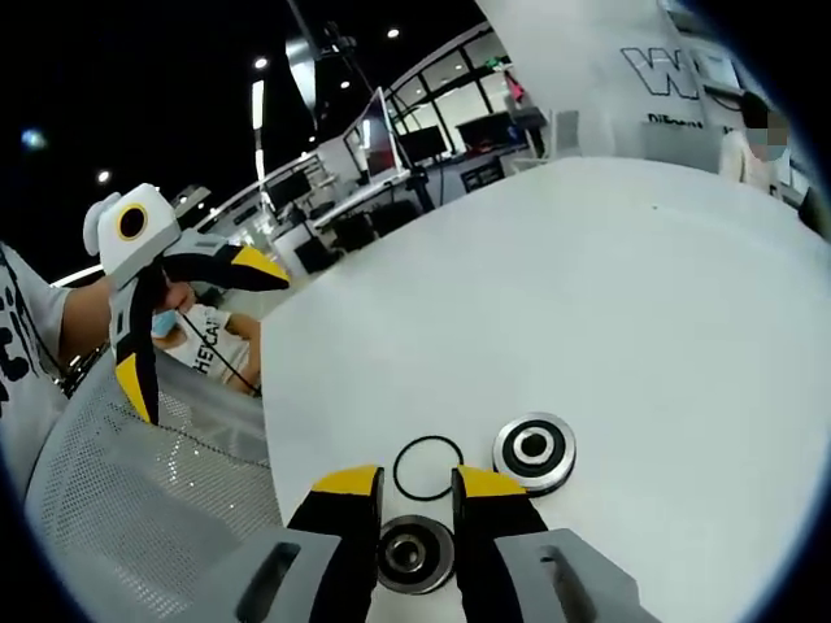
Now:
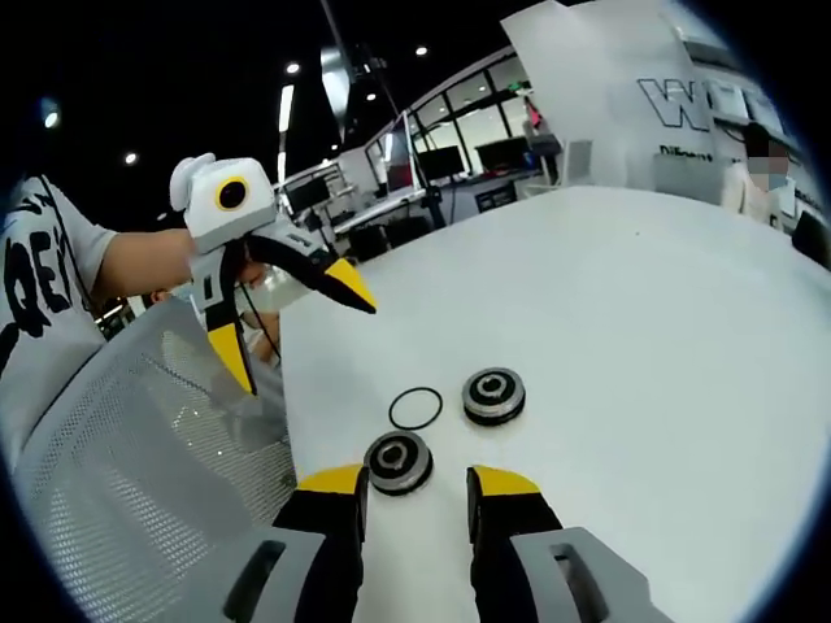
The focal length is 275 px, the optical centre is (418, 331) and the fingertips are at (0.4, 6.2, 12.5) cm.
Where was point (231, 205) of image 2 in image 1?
[134, 233]
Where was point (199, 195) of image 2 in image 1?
[104, 232]
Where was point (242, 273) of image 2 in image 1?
[166, 299]
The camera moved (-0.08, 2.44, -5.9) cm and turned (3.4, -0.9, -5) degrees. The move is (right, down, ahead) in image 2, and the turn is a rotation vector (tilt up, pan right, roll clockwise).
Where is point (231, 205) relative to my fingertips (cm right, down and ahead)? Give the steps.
In image 1: (134, 233)
Lens distortion: too large to triangulate
Depth by eye ≈ 15.8 cm
Right of the camera ≈ -14.2 cm
Down from the camera ≈ -9.6 cm
Offset = (right, down, depth) − fingertips = (-14.2, -9.6, 15.8) − (0.4, 6.2, 12.5) = (-14.6, -15.8, 3.3) cm
Between the fingers? no
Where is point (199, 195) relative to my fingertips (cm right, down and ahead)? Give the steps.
In image 1: (104, 232)
Lens distortion: too large to triangulate
Depth by eye ≈ 13.2 cm
Right of the camera ≈ -15.7 cm
Down from the camera ≈ -9.8 cm
Offset = (right, down, depth) − fingertips = (-15.7, -9.8, 13.2) − (0.4, 6.2, 12.5) = (-16.1, -16.0, 0.7) cm
Between the fingers? no
